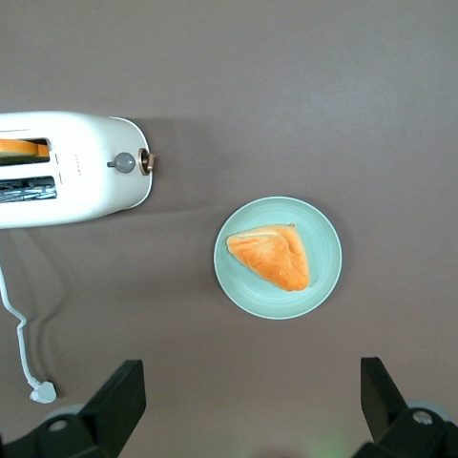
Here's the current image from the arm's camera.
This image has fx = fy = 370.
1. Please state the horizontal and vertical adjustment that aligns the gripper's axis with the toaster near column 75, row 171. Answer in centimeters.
22.0 left / 8.6 up
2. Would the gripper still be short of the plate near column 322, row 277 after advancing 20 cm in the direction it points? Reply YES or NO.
YES.
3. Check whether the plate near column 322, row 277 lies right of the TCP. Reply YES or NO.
YES.
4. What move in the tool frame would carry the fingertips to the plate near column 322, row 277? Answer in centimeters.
7.8 right / 7.8 down / 43.1 forward
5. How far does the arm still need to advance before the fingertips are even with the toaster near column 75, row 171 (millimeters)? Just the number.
267
